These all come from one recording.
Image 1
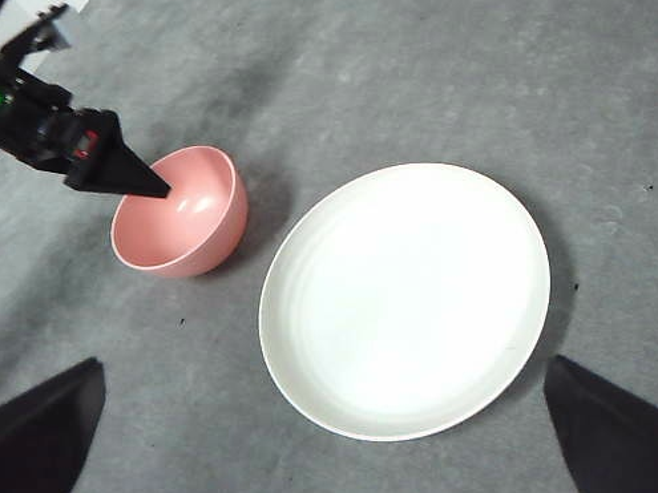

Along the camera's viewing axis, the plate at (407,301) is 0.413 m out.
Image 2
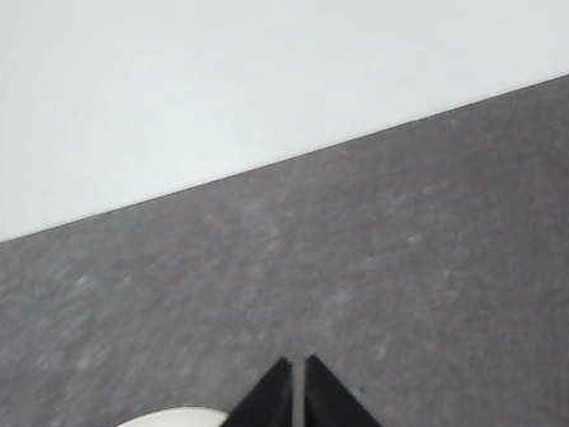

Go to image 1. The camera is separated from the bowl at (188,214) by 0.542 m.
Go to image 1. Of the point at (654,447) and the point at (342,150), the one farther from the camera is the point at (342,150).
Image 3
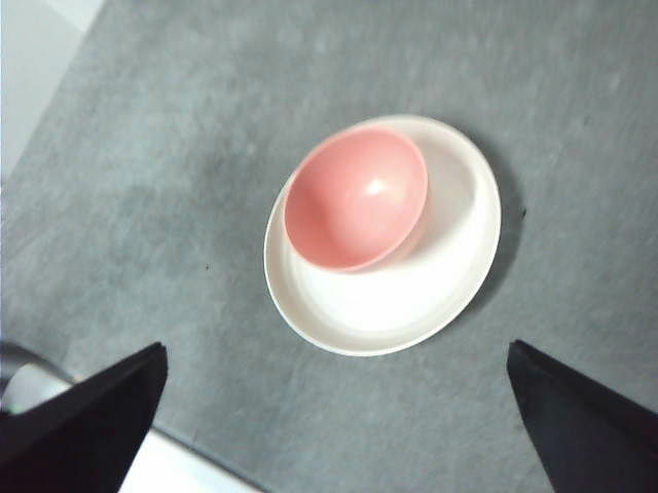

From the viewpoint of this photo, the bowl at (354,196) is 0.408 m away.
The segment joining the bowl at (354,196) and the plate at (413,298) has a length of 0.110 m.
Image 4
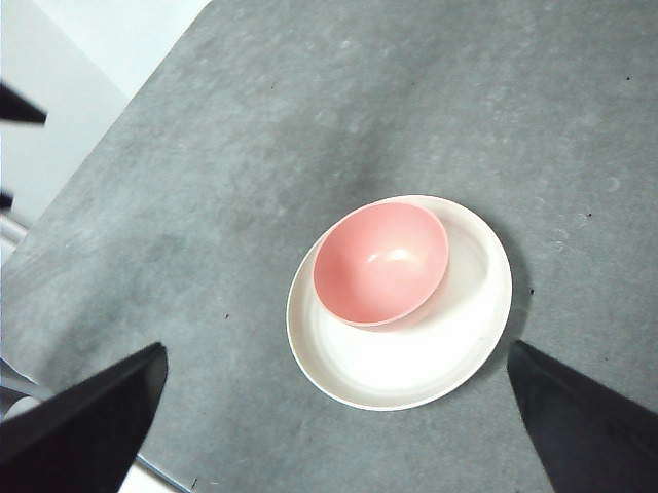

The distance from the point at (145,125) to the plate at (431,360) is 0.675 m.
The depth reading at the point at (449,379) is 0.349 m.
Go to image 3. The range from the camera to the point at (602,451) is 0.085 m.
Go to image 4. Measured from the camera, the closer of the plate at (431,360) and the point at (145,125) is the plate at (431,360).
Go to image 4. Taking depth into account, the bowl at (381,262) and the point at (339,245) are 0.046 m apart.
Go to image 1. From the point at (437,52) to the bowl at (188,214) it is 0.268 m.
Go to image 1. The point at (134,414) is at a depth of 0.468 m.
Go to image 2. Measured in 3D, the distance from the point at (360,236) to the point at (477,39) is 0.305 m.
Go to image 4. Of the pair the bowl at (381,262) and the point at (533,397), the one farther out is the bowl at (381,262).
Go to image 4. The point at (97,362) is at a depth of 0.543 m.
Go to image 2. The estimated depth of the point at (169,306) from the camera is 0.569 m.
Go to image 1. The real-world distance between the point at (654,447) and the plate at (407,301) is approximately 0.326 m.
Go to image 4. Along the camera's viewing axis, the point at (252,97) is 0.716 m out.
